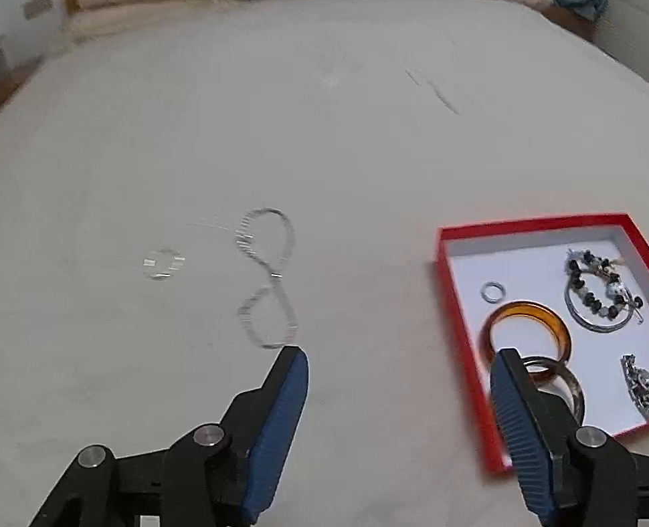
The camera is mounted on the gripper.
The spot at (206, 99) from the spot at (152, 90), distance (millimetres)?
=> They're about 160 millimetres apart.
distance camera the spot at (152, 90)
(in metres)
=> Close to 0.672 metres.
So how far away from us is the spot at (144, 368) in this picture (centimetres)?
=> I'd say 30.5 centimetres.
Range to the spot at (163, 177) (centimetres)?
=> 47.3 centimetres from the camera.
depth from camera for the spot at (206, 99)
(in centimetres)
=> That's 60.6 centimetres.
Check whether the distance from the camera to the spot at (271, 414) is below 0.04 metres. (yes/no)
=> No
